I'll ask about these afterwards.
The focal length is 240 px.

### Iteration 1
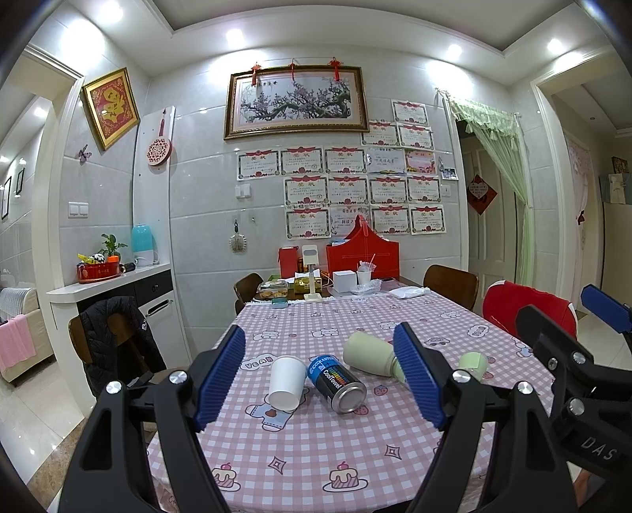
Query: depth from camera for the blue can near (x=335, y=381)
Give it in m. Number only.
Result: 0.4
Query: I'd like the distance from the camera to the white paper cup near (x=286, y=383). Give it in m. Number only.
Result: 0.4
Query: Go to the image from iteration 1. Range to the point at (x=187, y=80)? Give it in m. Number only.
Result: 1.3

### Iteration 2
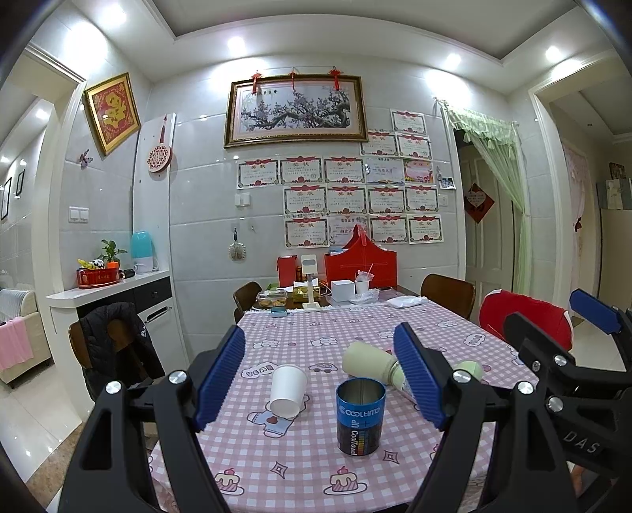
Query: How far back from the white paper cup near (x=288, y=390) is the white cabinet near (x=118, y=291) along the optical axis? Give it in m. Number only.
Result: 0.5
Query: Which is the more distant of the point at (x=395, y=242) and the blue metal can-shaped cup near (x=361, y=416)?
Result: point at (x=395, y=242)
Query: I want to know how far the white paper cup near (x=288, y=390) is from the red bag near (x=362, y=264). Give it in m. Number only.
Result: 1.0

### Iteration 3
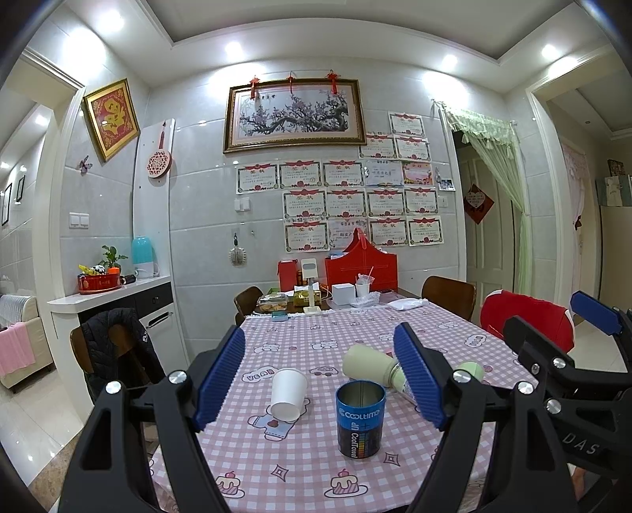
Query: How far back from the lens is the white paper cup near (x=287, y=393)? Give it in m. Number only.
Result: 0.4
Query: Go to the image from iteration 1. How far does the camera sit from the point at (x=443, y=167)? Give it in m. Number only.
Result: 1.5
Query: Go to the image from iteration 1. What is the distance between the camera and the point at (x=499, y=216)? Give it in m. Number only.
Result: 1.9
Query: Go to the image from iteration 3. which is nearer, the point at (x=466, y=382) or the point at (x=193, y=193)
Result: point at (x=466, y=382)
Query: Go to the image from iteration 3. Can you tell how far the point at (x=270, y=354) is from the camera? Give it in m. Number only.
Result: 0.6
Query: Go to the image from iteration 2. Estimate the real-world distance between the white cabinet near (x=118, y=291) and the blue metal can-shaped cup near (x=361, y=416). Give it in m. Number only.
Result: 1.2
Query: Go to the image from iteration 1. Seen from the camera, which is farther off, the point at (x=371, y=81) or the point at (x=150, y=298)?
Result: point at (x=371, y=81)
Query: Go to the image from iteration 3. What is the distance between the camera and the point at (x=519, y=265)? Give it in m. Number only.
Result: 1.7
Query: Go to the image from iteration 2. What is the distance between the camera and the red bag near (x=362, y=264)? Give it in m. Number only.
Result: 1.4
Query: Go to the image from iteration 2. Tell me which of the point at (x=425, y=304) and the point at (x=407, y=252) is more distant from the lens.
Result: point at (x=407, y=252)
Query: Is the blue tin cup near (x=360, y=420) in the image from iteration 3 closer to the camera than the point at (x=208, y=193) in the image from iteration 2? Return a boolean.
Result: True
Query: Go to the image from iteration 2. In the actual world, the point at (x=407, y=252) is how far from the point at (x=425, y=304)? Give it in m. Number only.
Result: 0.7
